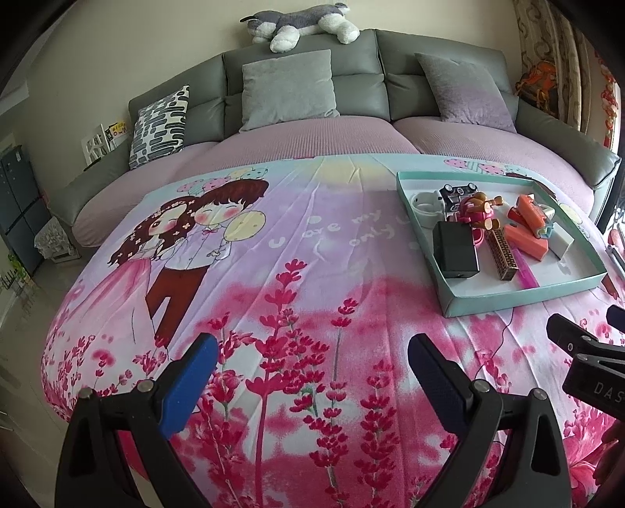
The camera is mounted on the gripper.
The estimated depth of the grey sofa seen at x=351, y=78 from the camera is 826 millimetres.
The depth of point x=174, y=246 is 323 millimetres.
Seen from the camera, point x=301, y=339 lies at a depth of 193 millimetres.
Between point x=407, y=223 and the teal tray seen at x=508, y=301, the lens is nearest to the teal tray seen at x=508, y=301.
Of point x=386, y=177 and point x=187, y=310, nearest the camera position is point x=187, y=310.
